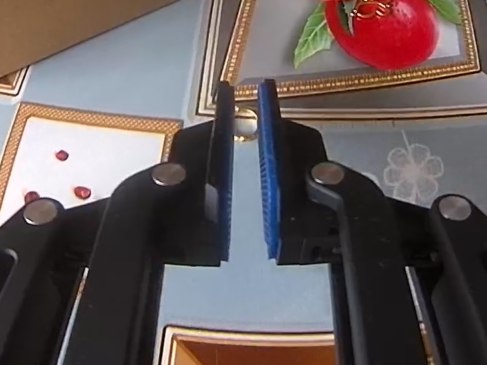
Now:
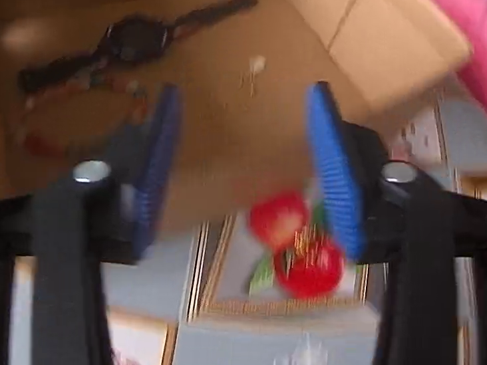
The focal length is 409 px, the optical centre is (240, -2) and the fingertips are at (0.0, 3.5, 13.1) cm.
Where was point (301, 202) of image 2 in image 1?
out of view
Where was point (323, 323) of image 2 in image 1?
[422, 106]
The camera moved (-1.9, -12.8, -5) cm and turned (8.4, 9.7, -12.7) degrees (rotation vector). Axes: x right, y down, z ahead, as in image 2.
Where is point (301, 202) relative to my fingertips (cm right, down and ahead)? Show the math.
Same point in image 1: out of view, so can't triangulate
Depth by eye: about 25.3 cm
Right of the camera: about 4.2 cm
Down from the camera: about 14.0 cm
Offset = (right, down, depth) - fingertips = (4.2, 14.0, 25.3) - (0.0, 3.5, 13.1) = (4.2, 10.5, 12.2) cm
Between the fingers? no
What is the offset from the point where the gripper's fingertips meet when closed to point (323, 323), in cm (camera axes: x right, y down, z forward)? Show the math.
Same point in image 1: (422, 106)
Lens distortion: too large to triangulate
Depth by eye: about 18.7 cm
Right of the camera: about 5.0 cm
Down from the camera: about 19.8 cm
Offset = (right, down, depth) - fingertips = (5.0, 19.8, 18.7) - (0.0, 3.5, 13.1) = (5.0, 16.3, 5.6) cm
Between the fingers? no
